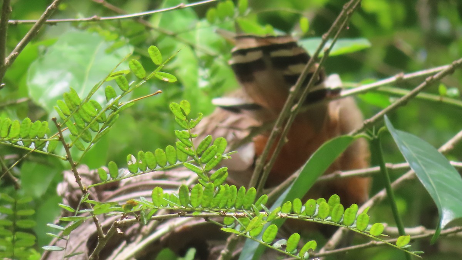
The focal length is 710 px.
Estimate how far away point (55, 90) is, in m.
0.615
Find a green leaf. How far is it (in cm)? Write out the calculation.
Location: (338, 46)
Edge pixels: (300, 44), (370, 46)
Size in the image = sqrt((370 - 300)^2 + (46 - 44)^2) = 70 px
True size: about 7.0 cm
Distance = focal length * true size / size in the image = 710 * 7.0 / 70 = 71.0 cm
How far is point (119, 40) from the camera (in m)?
0.663
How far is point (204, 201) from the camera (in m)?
0.432
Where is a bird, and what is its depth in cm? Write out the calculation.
Location: (266, 105)
Edge pixels: (221, 32), (365, 198)
Size in the image = sqrt((365 - 221)^2 + (198 - 32)^2) = 220 px
True size: about 19.6 cm
Distance = focal length * true size / size in the image = 710 * 19.6 / 220 = 63.3 cm
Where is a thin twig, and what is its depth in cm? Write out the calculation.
Location: (78, 176)
Edge pixels: (54, 117), (102, 238)
Size in the image = sqrt((102 - 54)^2 + (238 - 117)^2) = 130 px
True size: about 7.7 cm
Distance = focal length * true size / size in the image = 710 * 7.7 / 130 = 42.1 cm
